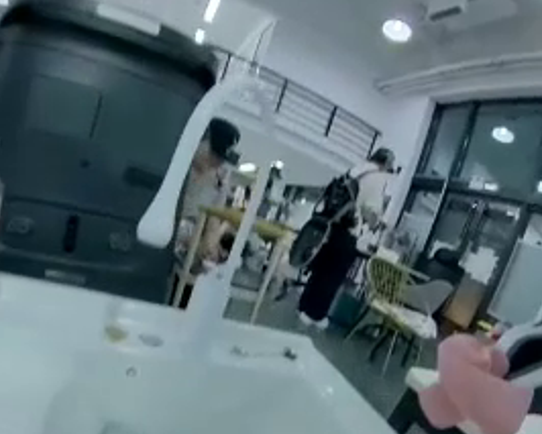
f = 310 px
Q: In this picture, how far from the camera is pixel (269, 35)?
A: 5.59 meters
Q: I need to know which of pixel (1, 432) and pixel (424, 194) is farther from the camera.
A: Pixel (424, 194)
Q: Range to pixel (206, 296)?
A: 0.43 meters
Q: What's the z-distance of pixel (164, 345) from the camera?
A: 0.41 meters
Q: Work out how far pixel (400, 380) is from the camera's viewpoint.
A: 2.07 meters
Q: Now find how far pixel (1, 432) is from pixel (164, 345).
A: 0.26 meters
Q: I want to know how far pixel (371, 100) is from the camera.
A: 6.53 meters
